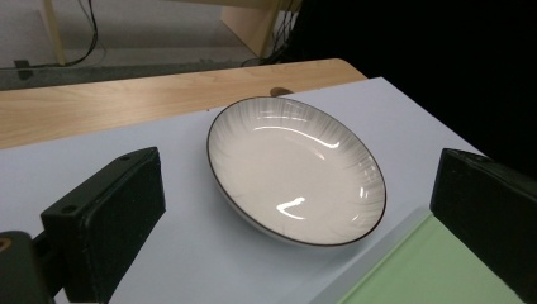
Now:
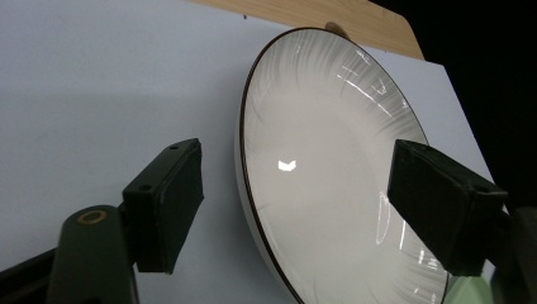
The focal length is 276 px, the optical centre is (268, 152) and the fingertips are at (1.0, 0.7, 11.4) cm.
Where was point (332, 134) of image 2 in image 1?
[284, 150]
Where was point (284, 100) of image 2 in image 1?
[242, 142]
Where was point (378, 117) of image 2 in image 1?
[314, 129]
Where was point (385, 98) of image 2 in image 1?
[312, 117]
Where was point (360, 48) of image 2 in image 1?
[278, 97]
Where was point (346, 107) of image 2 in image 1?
[289, 132]
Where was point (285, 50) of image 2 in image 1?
[229, 117]
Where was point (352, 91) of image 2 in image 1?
[288, 122]
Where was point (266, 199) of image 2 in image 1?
[240, 192]
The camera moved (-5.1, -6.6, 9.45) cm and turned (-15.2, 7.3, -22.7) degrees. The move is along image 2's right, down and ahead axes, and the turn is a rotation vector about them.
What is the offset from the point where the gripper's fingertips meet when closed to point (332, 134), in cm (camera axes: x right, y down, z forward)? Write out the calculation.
Same point in image 1: (284, 150)
Lens distortion: small
Without the rotation = (284, 150) rotated by (15.2, -7.3, 22.7) degrees = (264, 76)
Shift in x = 264 - 332 = -68 px
Pixels from centre = 264 - 268 = -4 px
Depth = (focal length * move right - pixels from centre * move ahead) / shift = (276 * (-5.1) - (-4) * 9.45) / (-68) = (-1407.6 - (-37.8)) / (-68) = -1369.8 / (-68) = 20.1 cm
Right of the camera = (x - centre x) * depth / focal length = (332 - 268) * 20.1 / 276 = 4.7 cm
Down from the camera = (y - centre y) * depth / focal length = (134 - 152) * 20.1 / 276 = -1.3 cm
Offset = (right, down, depth) - fingertips = (4.7, -1.3, 20.1) - (1.0, 0.7, 11.4) = (3.7, -2.0, 8.7) cm
Would closing now pinch that exact spot? no
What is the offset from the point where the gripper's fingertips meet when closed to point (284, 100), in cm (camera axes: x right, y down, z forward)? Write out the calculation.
Same point in image 1: (242, 142)
Lens distortion: small
Without the rotation = (242, 142) rotated by (15.2, -7.3, 22.7) degrees = (226, 50)
Shift in x = 226 - 284 = -58 px
Pixels from centre = 226 - 268 = -42 px
Depth = (focal length * move right - pixels from centre * move ahead) / shift = (276 * (-5.1) - (-42) * 9.45) / (-58) = (-1407.6 - (-396.9)) / (-58) = -1010.7 / (-58) = 17.4 cm
Right of the camera = (x - centre x) * depth / focal length = (284 - 268) * 17.4 / 276 = 1.0 cm
Down from the camera = (y - centre y) * depth / focal length = (100 - 152) * 17.4 / 276 = -3.3 cm
Offset = (right, down, depth) - fingertips = (1.0, -3.3, 17.4) - (1.0, 0.7, 11.4) = (0.0, -4.0, 6.0) cm
Would closing now pinch that exact spot? no
